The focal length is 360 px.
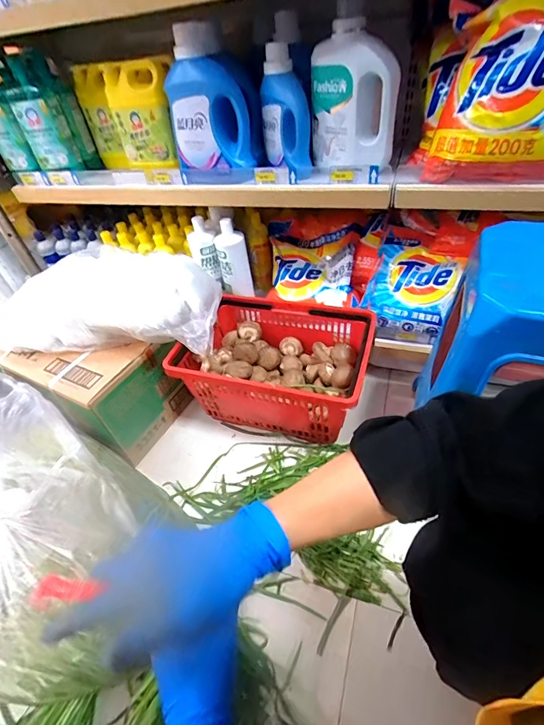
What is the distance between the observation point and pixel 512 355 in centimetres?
45.7

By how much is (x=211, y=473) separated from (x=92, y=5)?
37.02 inches

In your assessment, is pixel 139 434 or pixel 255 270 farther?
pixel 255 270

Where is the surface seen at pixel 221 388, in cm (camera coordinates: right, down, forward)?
(-10.9, 5.6, 78.7)

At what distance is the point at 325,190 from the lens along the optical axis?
0.742 meters

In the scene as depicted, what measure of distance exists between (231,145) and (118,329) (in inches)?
17.92

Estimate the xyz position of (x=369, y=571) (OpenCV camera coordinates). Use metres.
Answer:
(0.177, 0.380, 0.659)

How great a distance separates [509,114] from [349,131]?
0.264 metres

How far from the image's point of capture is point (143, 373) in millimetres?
810

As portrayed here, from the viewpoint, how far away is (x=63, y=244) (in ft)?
3.384

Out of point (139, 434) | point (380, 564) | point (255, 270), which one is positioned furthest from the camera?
point (255, 270)

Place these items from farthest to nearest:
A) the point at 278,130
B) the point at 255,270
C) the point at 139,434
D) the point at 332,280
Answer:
the point at 255,270 > the point at 332,280 > the point at 139,434 > the point at 278,130

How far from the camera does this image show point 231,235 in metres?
0.866

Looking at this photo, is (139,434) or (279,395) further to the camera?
(139,434)

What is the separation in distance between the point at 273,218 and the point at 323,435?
0.614 metres

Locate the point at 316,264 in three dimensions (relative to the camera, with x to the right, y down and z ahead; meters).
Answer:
(0.120, -0.266, 0.982)

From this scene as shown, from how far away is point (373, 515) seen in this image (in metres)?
0.303

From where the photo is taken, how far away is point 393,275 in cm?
86.4

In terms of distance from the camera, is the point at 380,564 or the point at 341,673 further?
the point at 380,564

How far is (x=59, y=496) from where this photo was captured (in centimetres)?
56.1

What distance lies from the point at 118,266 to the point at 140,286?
0.103m

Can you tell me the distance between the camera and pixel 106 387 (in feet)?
2.409

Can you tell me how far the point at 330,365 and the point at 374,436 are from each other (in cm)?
53.8
